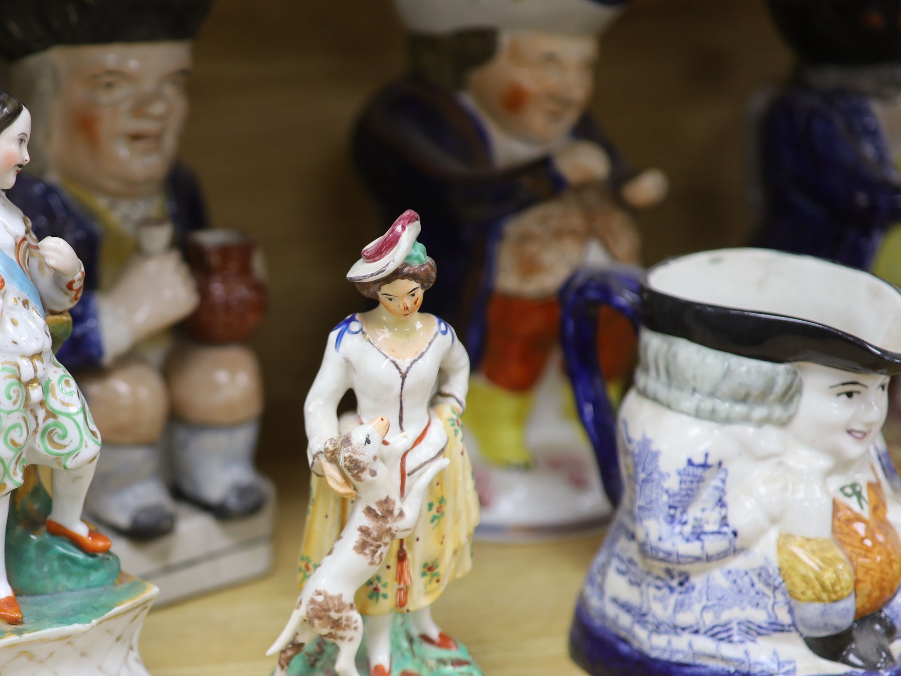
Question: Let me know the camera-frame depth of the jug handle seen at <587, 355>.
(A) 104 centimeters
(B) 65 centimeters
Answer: B

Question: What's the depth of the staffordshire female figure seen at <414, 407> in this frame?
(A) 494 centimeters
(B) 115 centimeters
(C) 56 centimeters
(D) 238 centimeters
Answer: C

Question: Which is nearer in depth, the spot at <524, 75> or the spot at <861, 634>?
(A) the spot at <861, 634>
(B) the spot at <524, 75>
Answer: A

